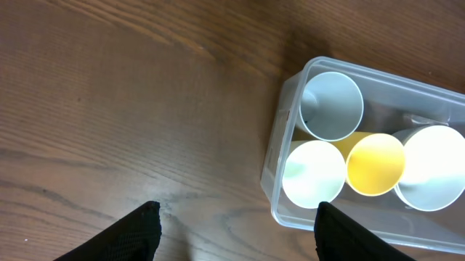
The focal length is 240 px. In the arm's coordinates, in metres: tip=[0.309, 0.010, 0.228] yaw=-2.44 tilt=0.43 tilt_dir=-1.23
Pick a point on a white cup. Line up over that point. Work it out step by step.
White cup: at (430, 187)
Going straight down, the gripper lands at: (207, 145)
Gap right in the image ≈ 0.320 m
Gap up in the image ≈ -0.060 m
Image right, in the arm's axes = (cos(yaw), sin(yaw)) = (cos(-2.44), sin(-2.44)) = (-0.764, -0.645)
Image up, in the arm's axes = (-sin(yaw), cos(yaw)) = (0.645, -0.764)
Move = gap right * image right + gap up * image up = 0.320 * (-0.764, -0.645) + (-0.060) * (0.645, -0.764) = (-0.283, -0.161) m
New position = tip + move = (0.309, 0.010) + (-0.283, -0.161) = (0.026, -0.151) m
Length of the move = sqrt((-0.283)^2 + (-0.161)^2) = 0.326 m
Lined up already (within 0.02 m)? 0.326 >= 0.02, so no
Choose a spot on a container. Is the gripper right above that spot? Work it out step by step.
Container: at (399, 98)
Going straight down, the gripper lands at: (207, 145)
Gap right in the image ≈ 0.256 m
Gap up in the image ≈ 0.067 m
Image right, in the arm's axes = (cos(yaw), sin(yaw)) = (cos(-2.44), sin(-2.44)) = (-0.764, -0.645)
Image up, in the arm's axes = (-sin(yaw), cos(yaw)) = (0.645, -0.764)
Move = gap right * image right + gap up * image up = 0.256 * (-0.764, -0.645) + 0.067 * (0.645, -0.764) = (-0.152, -0.216) m
New position = tip + move = (0.309, 0.010) + (-0.152, -0.216) = (0.157, -0.206) m
Length of the move = sqrt((-0.152)^2 + (-0.216)^2) = 0.264 m
Lined up (within 0.02 m)? 0.264 >= 0.02, so no
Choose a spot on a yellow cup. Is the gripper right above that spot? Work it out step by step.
Yellow cup: at (372, 151)
Going straight down, the gripper lands at: (207, 145)
Gap right in the image ≈ 0.195 m
Gap up in the image ≈ 0.000 m
Image right, in the arm's axes = (cos(yaw), sin(yaw)) = (cos(-2.44), sin(-2.44)) = (-0.764, -0.645)
Image up, in the arm's axes = (-sin(yaw), cos(yaw)) = (0.645, -0.764)
Move = gap right * image right + gap up * image up = 0.195 * (-0.764, -0.645) + 0.000 * (0.645, -0.764) = (-0.149, -0.126) m
New position = tip + move = (0.309, 0.010) + (-0.149, -0.126) = (0.160, -0.116) m
Length of the move = sqrt((-0.149)^2 + (-0.126)^2) = 0.195 m
Lined up (within 0.02 m)? 0.195 >= 0.02, so no
